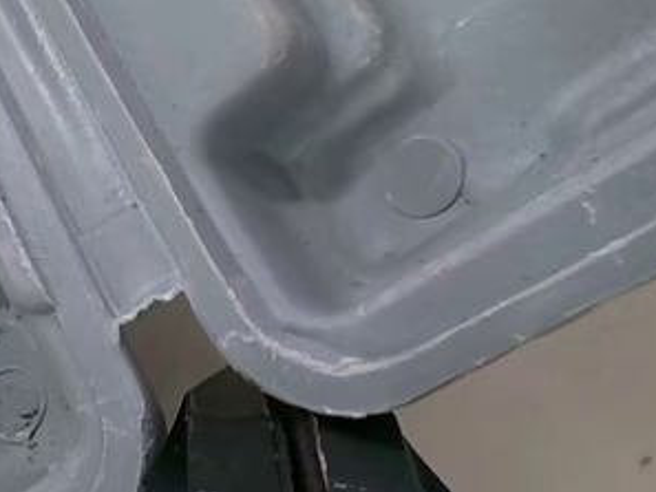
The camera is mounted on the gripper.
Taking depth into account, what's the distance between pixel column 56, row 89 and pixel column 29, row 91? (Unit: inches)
0.1 inches
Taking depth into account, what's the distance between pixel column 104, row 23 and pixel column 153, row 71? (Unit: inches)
0.3 inches
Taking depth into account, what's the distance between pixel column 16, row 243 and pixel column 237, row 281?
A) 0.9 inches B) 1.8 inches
A
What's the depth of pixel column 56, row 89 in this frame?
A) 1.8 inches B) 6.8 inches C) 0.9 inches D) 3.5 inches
D
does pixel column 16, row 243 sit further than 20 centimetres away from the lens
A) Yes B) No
B
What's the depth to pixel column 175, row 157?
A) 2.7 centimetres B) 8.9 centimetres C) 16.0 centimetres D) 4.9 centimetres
B
